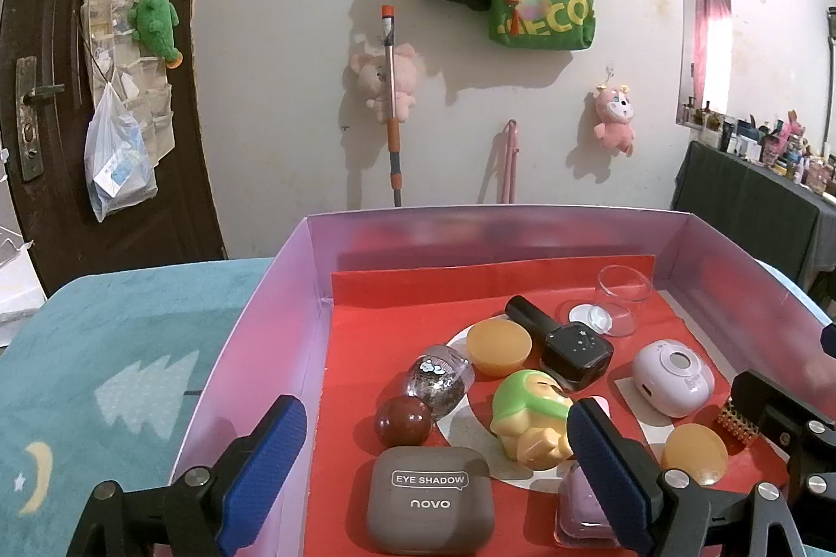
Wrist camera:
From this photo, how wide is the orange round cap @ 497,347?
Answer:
1.5 in
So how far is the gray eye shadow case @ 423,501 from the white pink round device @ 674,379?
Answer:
Estimated: 5.6 in.
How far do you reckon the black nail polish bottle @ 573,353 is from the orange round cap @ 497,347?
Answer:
Best guess: 1.7 in.
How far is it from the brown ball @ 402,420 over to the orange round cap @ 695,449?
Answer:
Best guess: 5.7 in.
